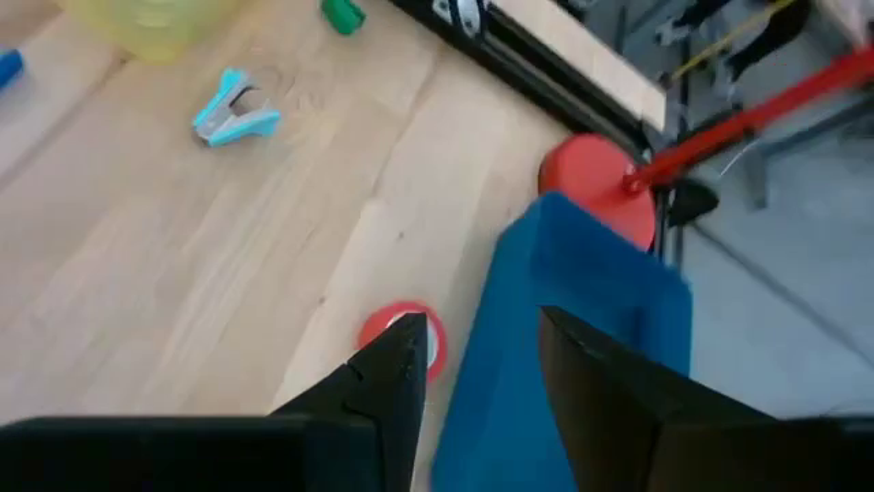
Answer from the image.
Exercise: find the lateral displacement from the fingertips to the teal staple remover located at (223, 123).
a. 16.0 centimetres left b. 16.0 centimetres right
a. 16.0 centimetres left
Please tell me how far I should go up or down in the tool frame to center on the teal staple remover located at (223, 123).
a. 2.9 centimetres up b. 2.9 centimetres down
a. 2.9 centimetres up
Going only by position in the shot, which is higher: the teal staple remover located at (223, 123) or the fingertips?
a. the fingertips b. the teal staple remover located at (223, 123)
b. the teal staple remover located at (223, 123)
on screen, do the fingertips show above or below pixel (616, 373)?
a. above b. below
a. above
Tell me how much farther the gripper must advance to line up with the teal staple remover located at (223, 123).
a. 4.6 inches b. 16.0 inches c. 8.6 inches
c. 8.6 inches
